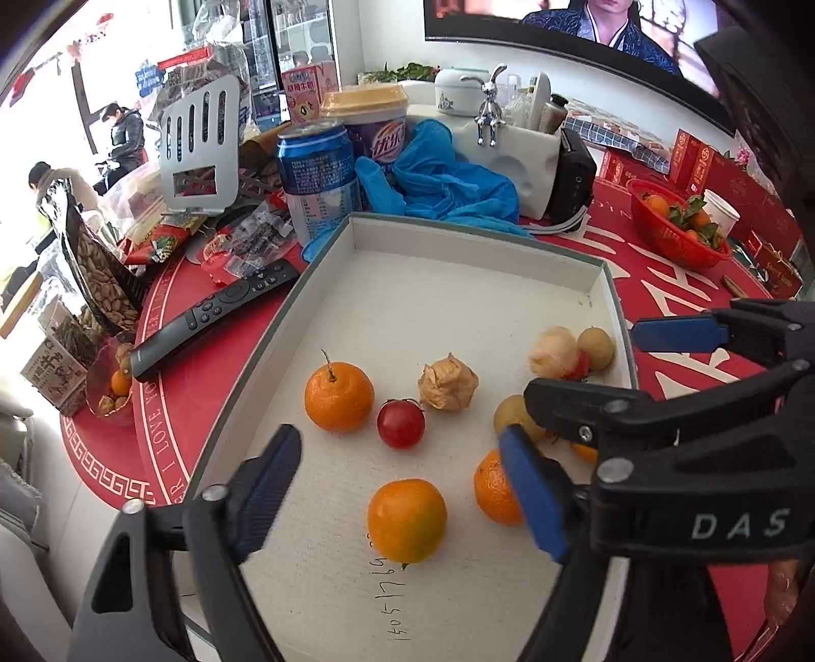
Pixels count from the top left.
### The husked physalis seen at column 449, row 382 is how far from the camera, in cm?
14.7 cm

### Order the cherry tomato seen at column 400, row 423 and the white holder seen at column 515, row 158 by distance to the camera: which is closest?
the cherry tomato

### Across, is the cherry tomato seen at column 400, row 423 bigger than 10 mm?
yes

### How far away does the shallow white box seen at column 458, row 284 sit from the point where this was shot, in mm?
227 mm

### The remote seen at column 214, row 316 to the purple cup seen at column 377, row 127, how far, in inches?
8.0 in

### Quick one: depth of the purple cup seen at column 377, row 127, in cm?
21.6 cm

